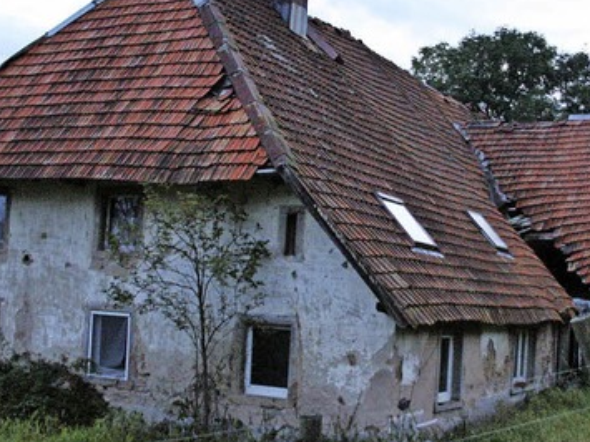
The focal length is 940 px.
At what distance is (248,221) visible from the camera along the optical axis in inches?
518

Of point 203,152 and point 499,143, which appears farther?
point 499,143

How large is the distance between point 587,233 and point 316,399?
951 cm

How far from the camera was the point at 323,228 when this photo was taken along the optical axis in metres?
12.1

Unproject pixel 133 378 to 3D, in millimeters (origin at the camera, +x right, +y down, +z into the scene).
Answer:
(-2328, 2269, 13622)

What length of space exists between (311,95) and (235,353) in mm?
4846

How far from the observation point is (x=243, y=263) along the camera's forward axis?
1280 centimetres

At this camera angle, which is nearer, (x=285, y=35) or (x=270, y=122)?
(x=270, y=122)

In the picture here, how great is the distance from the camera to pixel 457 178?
62.0ft

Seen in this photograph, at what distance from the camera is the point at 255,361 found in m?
13.0

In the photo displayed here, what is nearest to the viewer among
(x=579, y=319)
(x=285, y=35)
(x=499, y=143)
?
(x=579, y=319)

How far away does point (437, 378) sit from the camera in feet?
42.6

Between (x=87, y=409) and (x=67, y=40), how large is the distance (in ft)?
22.2

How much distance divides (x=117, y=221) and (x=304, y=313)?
3583 mm

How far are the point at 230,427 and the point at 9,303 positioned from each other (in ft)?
14.4

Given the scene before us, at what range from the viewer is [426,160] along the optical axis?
59.6 ft

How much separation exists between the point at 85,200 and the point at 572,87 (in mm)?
24999

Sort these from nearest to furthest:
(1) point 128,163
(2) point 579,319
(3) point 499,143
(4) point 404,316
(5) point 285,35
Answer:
(2) point 579,319 < (4) point 404,316 < (1) point 128,163 < (5) point 285,35 < (3) point 499,143

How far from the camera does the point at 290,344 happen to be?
12.8 meters

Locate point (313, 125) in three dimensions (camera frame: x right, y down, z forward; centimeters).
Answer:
(28, -147, 1451)

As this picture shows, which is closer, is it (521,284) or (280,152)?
(280,152)

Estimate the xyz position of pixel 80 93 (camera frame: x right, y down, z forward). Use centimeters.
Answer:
(-348, -206, 1537)

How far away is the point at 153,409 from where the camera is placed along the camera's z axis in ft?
43.9
